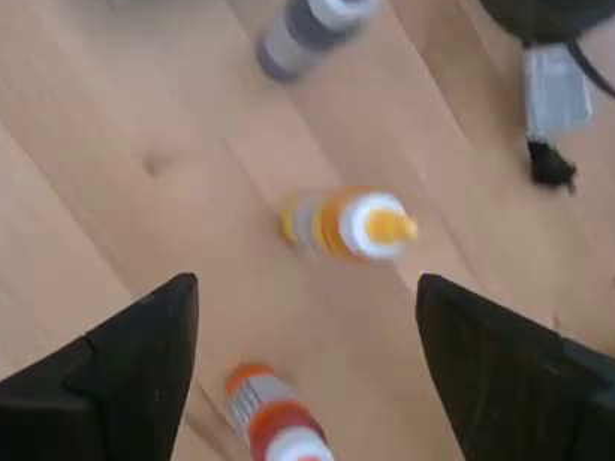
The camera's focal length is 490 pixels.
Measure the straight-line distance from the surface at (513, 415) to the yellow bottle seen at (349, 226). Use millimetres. 144 mm
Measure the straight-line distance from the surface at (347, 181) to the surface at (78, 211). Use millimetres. 161 mm
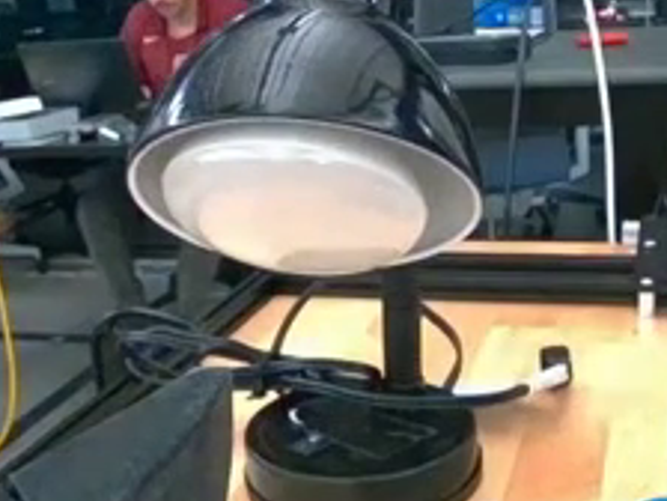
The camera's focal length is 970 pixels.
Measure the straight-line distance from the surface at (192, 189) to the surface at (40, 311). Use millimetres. 3296 mm
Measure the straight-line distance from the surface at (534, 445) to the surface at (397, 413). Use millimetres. 89 mm
